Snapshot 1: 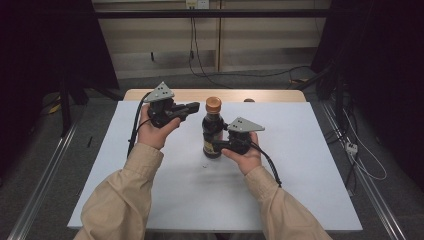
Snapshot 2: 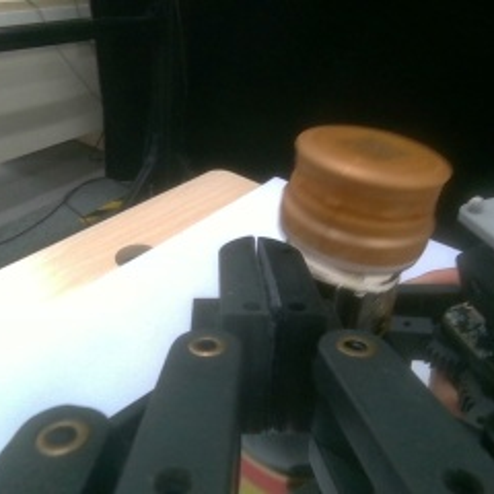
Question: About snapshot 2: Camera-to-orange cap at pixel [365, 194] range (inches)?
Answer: 4.1

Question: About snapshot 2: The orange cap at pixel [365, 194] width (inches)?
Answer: 1.5

